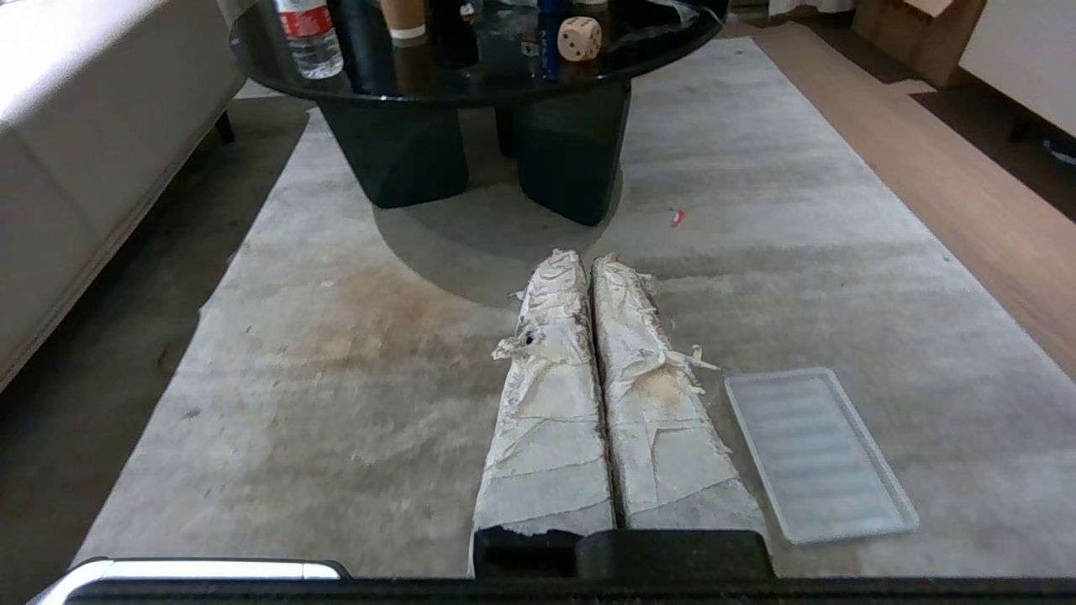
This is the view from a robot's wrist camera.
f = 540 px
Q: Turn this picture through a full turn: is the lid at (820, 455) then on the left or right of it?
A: Right.
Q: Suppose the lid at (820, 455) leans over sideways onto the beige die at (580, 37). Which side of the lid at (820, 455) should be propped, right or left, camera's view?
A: Left.
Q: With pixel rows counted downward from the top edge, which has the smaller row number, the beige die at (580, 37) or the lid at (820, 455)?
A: The beige die.
